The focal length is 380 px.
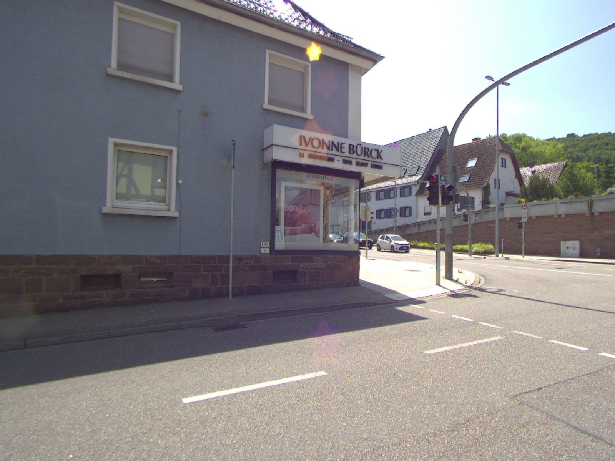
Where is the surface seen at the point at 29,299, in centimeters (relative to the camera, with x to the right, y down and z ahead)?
(-505, 120, 724)

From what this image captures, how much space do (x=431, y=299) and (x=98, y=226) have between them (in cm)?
714

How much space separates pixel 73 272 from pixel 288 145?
16.9 ft

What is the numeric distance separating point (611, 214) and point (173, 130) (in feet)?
109

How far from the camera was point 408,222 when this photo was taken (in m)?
47.1

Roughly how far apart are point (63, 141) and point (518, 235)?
121 ft

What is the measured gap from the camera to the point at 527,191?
4006 centimetres

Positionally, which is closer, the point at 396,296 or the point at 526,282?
the point at 396,296

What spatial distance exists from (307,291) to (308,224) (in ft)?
6.81

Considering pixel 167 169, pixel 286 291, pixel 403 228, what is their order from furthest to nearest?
pixel 403 228, pixel 286 291, pixel 167 169

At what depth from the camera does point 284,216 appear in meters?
10.4

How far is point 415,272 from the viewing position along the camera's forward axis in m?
13.1

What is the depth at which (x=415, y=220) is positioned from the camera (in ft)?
151

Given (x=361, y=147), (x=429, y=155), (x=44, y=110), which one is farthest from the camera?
(x=429, y=155)

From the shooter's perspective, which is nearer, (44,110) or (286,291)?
(44,110)

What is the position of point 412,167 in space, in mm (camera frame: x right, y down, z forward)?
(15267, -8750, 54072)

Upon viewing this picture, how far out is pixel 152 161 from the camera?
28.1 feet

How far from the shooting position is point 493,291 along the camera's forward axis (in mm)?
9650

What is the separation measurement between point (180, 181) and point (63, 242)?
2.46 m

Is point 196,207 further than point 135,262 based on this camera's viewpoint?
Yes

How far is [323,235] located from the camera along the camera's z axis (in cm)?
1110

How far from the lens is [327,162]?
31.9 feet

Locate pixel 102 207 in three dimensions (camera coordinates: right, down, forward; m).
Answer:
(-4.06, -0.44, 7.82)
